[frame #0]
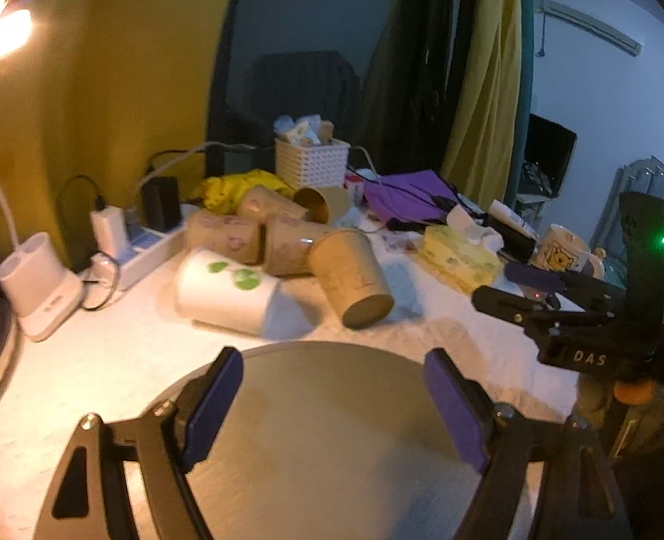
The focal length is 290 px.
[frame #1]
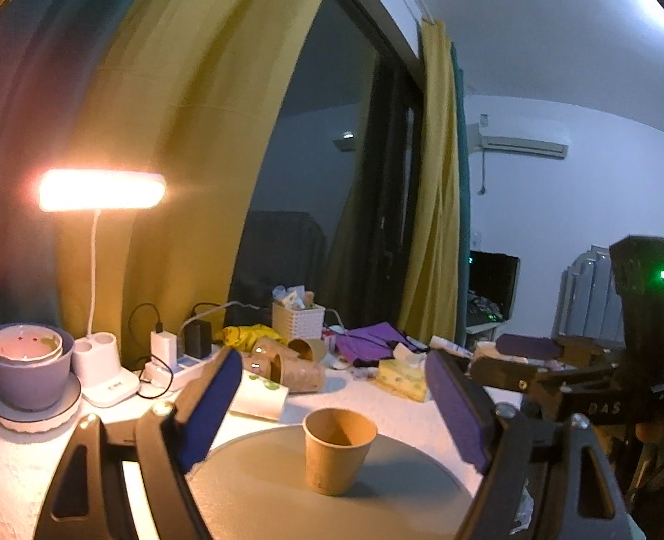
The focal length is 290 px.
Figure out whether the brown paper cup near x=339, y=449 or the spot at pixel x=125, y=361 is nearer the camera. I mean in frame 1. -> The brown paper cup near x=339, y=449.
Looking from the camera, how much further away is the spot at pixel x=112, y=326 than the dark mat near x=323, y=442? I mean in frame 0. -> 2.0 in.
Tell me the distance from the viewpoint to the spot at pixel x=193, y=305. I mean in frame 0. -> 8.7 in.
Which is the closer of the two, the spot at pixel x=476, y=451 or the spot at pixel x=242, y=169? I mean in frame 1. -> The spot at pixel x=476, y=451.
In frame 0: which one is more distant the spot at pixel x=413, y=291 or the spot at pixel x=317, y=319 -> The spot at pixel x=413, y=291.
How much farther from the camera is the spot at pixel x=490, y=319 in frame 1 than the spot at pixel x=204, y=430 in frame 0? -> 56.8 in.
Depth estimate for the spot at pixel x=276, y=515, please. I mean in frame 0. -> 4.9 in.
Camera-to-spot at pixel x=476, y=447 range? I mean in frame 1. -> 2.6 in.
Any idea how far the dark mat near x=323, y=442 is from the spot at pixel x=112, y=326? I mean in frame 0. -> 9.2 in.
